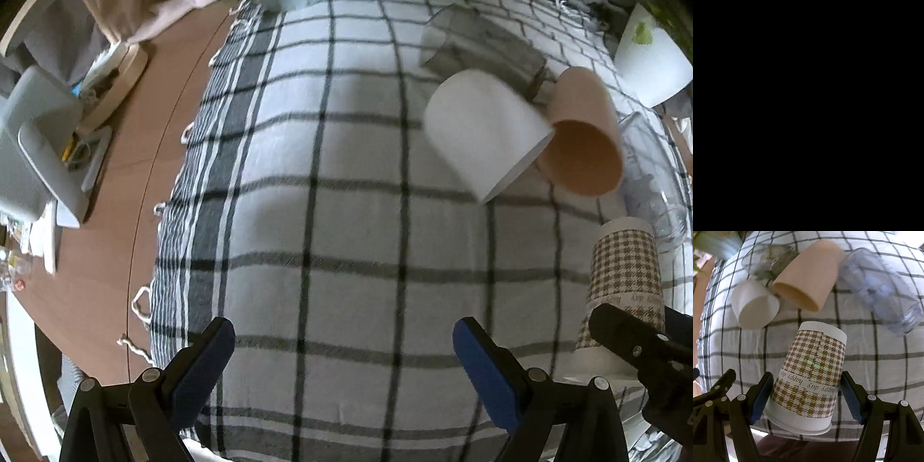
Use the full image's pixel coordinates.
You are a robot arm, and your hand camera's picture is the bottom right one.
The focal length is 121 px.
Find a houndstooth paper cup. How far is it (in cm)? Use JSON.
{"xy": [810, 375], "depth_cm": 8.7}
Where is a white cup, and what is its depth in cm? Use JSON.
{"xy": [754, 305], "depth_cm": 14.7}
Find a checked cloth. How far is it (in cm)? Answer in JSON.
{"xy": [882, 364], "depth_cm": 15.1}
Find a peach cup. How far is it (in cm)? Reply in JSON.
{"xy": [808, 278], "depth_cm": 12.2}
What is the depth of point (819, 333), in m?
0.100
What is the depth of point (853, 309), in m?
0.170
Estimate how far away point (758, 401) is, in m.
0.072
